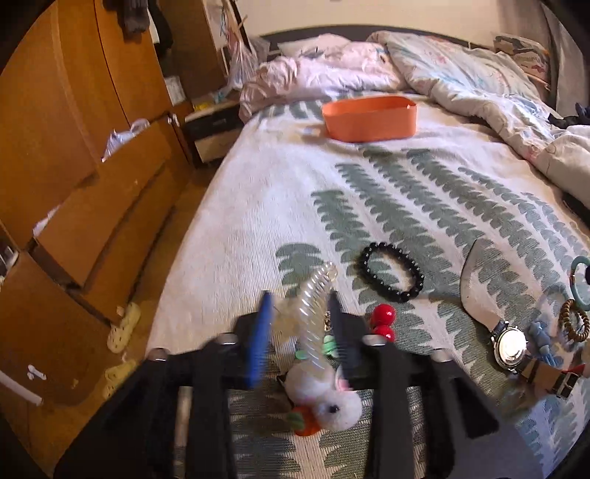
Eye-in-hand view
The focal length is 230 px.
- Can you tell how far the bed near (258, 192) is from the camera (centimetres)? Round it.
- about 33 cm
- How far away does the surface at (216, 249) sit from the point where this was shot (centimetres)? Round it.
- about 27 cm
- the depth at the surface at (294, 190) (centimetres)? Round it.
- about 32 cm
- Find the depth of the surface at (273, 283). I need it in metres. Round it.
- about 0.21 m
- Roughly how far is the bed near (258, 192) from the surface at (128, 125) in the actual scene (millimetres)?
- about 1081 mm
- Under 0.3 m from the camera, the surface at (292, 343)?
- yes
